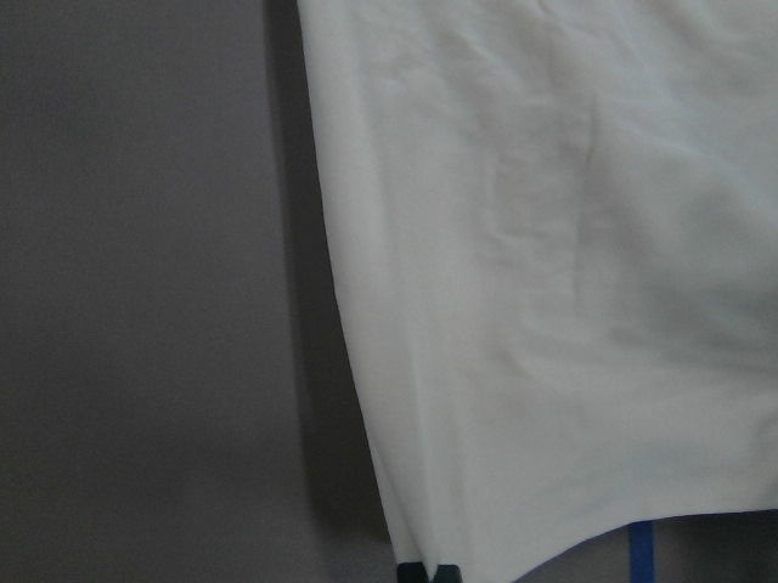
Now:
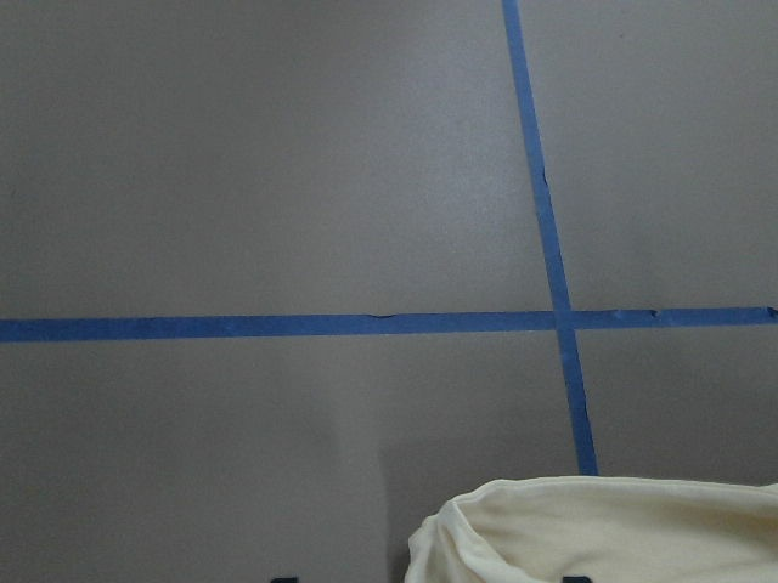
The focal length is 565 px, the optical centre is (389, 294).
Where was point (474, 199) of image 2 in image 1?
out of view
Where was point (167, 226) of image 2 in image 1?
out of view
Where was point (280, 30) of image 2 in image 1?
out of view
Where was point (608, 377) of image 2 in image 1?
out of view
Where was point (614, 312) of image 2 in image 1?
out of view
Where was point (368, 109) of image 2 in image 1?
out of view
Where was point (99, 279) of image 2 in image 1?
out of view
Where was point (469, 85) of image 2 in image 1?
out of view
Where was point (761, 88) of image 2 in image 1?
out of view
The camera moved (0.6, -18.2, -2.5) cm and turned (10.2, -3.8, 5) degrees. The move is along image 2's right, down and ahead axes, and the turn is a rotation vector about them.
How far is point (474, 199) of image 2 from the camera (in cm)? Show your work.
Match in image 1: out of view, so can't triangulate
Estimated depth ≈ 30.4 cm
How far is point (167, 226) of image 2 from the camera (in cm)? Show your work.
Match in image 1: out of view, so can't triangulate
Estimated depth ≈ 27.0 cm
